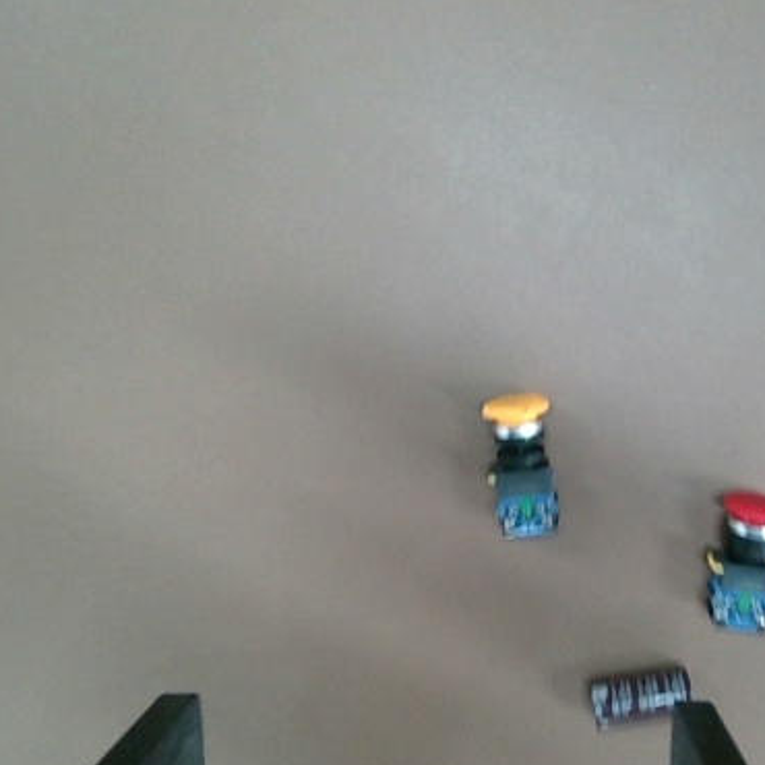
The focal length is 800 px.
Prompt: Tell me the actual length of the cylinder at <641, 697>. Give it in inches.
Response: 2.4 in

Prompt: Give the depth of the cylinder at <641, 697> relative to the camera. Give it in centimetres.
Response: 49.3 cm

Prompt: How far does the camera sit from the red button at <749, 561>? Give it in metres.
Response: 0.474 m

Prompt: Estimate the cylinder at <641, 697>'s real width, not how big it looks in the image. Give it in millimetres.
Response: 29 mm

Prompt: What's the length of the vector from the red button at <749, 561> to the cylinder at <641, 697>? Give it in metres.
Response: 0.108 m

